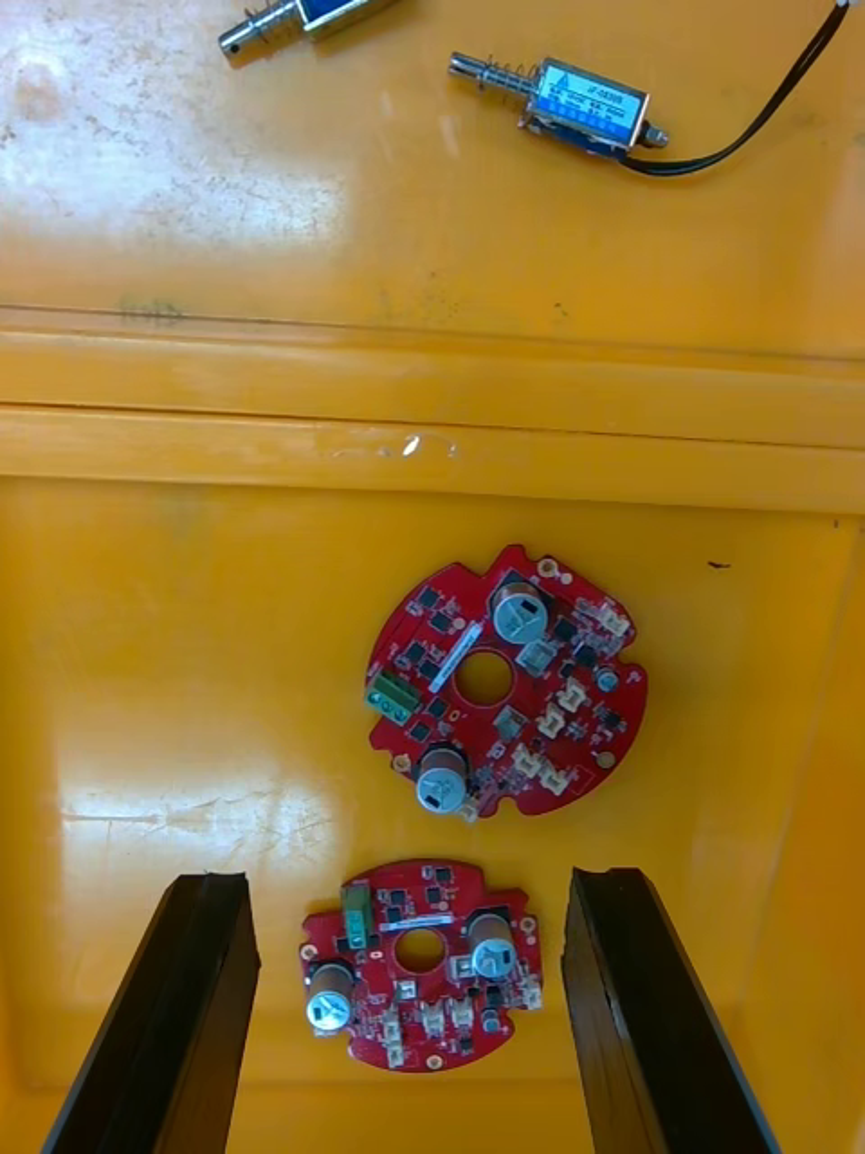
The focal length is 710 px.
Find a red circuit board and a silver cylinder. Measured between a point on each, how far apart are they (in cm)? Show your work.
Red circuit board: at (449, 1016), depth ~ 27.2 cm
Silver cylinder: at (491, 943), depth ~ 25.3 cm
Difference across the image ~ 4.1 cm
Depth difference = 27.2 - 25.3 = 1.9 cm
Distance = sqrt(difference across the image**2 + depth difference**2) = sqrt(4.1**2 + 1.9**2) = 4.5 cm
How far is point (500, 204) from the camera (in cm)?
20.0
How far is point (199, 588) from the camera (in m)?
0.229
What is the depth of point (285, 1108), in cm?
29.2
